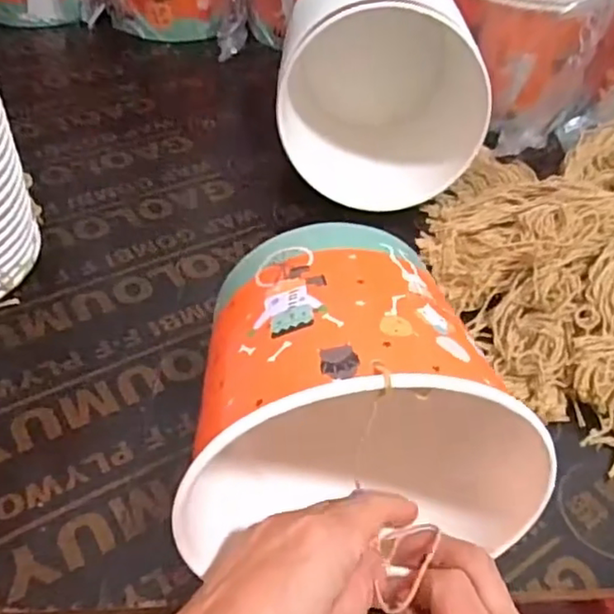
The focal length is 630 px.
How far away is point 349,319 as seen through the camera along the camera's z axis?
25.7 cm

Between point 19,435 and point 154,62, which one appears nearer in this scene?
point 19,435

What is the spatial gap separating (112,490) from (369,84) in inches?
16.70

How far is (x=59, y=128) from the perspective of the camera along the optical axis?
0.63 meters

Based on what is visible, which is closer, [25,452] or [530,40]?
[25,452]

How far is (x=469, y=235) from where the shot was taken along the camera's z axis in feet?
1.65

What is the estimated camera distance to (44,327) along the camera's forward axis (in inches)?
17.63

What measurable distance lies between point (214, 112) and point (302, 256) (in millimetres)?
405

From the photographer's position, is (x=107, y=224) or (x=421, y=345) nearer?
(x=421, y=345)

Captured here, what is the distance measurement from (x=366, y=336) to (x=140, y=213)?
1.137 feet

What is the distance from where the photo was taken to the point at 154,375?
420mm

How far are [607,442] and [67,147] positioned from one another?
529 millimetres

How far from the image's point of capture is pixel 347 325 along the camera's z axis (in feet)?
0.83

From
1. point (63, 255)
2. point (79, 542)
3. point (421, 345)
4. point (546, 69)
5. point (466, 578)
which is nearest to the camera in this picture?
point (421, 345)

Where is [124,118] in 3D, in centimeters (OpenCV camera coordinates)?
(-18.2, -18.8, 64.7)

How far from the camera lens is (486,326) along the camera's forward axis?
1.492 ft

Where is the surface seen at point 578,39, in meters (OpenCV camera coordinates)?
(0.231, -0.228, 0.532)

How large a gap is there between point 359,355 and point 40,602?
218 mm

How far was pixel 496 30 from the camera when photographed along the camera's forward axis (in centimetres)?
54.9

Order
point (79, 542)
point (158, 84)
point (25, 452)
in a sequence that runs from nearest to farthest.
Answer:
1. point (79, 542)
2. point (25, 452)
3. point (158, 84)

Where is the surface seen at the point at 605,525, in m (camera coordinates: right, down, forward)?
(0.176, 0.129, 0.359)

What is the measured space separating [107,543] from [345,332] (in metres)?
0.19

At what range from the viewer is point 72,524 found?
34.5 centimetres
